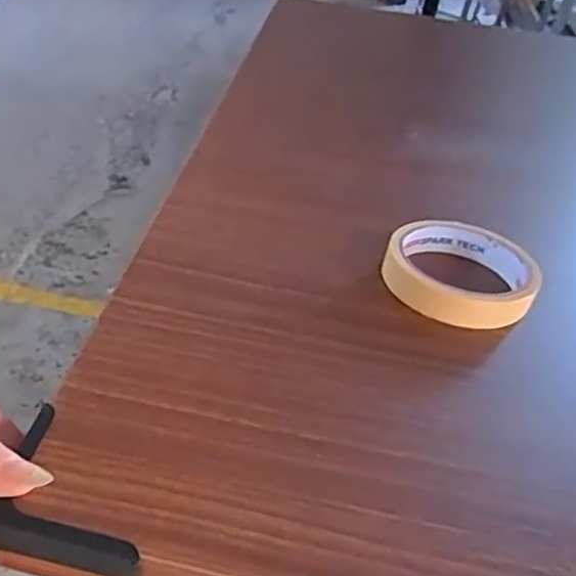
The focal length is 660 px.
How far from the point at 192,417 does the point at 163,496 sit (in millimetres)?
49

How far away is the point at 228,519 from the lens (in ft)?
0.87

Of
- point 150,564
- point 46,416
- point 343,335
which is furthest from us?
point 343,335

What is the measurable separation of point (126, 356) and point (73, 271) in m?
1.21

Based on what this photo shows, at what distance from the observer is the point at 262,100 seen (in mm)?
682

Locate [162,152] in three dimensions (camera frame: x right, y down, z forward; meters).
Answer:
(-0.405, -0.423, 2.094)

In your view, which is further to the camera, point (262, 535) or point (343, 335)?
point (343, 335)

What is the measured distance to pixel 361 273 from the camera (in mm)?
433

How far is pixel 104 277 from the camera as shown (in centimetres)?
146.4

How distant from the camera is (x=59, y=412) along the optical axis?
29.5 cm

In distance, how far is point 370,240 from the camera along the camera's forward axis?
1.530ft

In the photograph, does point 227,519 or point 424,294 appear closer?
point 227,519

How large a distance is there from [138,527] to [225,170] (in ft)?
1.14

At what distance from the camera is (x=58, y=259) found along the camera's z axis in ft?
4.93

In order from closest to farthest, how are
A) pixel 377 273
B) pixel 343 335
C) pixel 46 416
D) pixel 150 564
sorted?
pixel 150 564 → pixel 46 416 → pixel 343 335 → pixel 377 273

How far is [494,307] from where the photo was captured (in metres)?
0.39

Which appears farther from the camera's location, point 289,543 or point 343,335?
point 343,335

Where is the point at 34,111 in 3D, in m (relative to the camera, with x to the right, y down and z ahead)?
(-0.850, -0.587, 2.163)

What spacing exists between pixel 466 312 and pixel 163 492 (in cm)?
21.1

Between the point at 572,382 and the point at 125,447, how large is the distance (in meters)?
1.35

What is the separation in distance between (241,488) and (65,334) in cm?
109.0

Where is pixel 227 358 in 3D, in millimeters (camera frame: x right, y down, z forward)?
(-33, 38, 346)

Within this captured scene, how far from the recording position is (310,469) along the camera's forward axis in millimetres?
297
